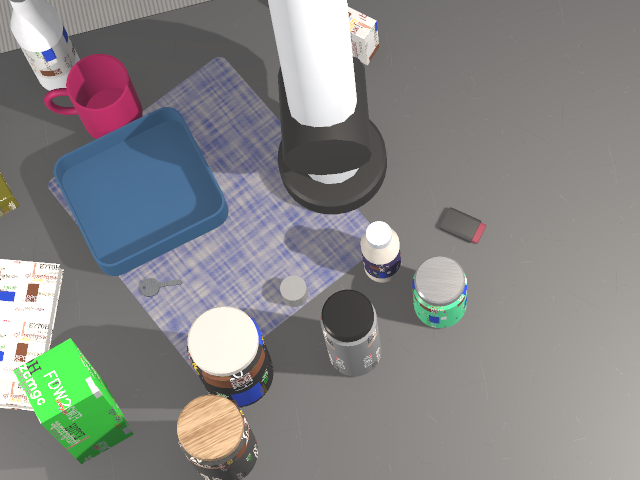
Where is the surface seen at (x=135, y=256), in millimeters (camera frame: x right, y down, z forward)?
(-225, 20, 1986)

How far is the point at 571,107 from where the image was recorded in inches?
80.57

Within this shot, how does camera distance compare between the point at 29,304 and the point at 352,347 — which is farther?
the point at 29,304

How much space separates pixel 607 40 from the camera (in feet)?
6.806

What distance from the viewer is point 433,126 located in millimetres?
2052

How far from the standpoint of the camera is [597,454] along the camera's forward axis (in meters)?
1.894

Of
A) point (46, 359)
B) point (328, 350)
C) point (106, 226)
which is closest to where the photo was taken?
point (46, 359)

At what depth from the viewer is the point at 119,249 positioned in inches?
79.69

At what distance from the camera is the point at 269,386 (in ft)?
6.371

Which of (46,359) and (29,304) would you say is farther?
(29,304)

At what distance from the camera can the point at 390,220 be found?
201.3 centimetres

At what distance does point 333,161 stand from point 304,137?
2.54 inches

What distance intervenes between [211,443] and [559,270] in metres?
0.485

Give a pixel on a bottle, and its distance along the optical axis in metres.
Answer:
[381, 252], 1.903 metres

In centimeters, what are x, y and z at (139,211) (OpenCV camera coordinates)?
(-22.6, -3.6, 204.0)

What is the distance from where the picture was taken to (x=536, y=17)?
209.3 cm

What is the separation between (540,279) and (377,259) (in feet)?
0.689

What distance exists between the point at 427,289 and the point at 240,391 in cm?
24.5

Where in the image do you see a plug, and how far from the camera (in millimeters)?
[463,226], 1992 millimeters
